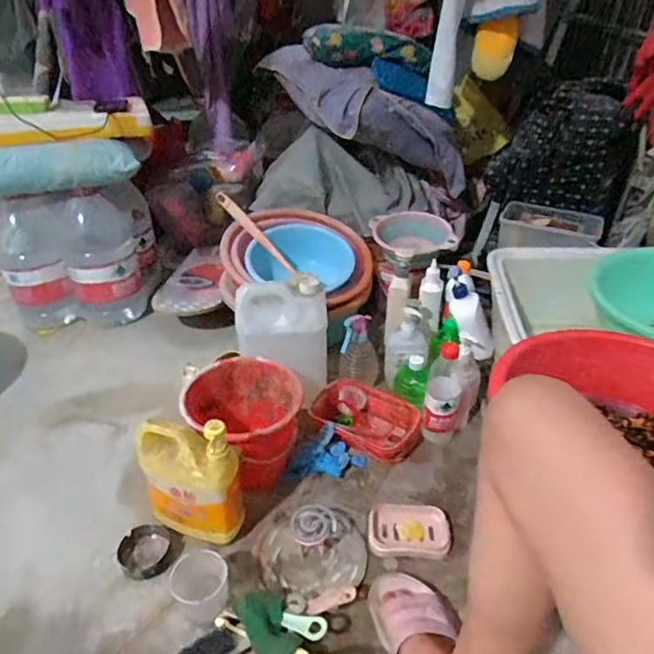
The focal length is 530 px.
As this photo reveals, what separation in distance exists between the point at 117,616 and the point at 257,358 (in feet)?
1.50

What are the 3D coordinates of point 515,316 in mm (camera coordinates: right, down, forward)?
(366, -19, 1029)

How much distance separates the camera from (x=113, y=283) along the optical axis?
1.31 m

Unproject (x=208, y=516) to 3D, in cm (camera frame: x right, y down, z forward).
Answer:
(-18.0, 28.6, 80.1)

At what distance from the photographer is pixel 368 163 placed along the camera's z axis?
54.74 inches

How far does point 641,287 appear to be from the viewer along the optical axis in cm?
112.7

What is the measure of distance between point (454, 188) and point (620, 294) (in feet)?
1.72

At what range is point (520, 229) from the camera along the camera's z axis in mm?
1338

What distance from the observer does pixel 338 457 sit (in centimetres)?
97.8

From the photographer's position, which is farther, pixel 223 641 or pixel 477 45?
pixel 477 45

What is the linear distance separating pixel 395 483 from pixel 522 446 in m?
0.53

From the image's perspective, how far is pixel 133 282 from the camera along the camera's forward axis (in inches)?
52.06

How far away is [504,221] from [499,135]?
0.913 feet

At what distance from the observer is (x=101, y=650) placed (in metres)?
0.72

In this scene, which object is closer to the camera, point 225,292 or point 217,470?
point 217,470

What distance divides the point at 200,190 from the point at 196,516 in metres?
1.11

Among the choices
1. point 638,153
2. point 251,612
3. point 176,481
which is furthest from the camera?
point 638,153

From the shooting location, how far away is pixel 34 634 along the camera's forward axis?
72.6cm

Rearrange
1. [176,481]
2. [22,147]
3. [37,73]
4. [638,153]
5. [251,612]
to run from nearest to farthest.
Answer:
1. [251,612]
2. [176,481]
3. [22,147]
4. [638,153]
5. [37,73]

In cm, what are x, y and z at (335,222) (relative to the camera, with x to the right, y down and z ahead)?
(2.1, -26.9, 135.9)

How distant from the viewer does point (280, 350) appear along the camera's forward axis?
1.01 meters

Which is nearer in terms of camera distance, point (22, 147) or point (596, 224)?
point (22, 147)

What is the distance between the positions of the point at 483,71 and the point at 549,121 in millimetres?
239
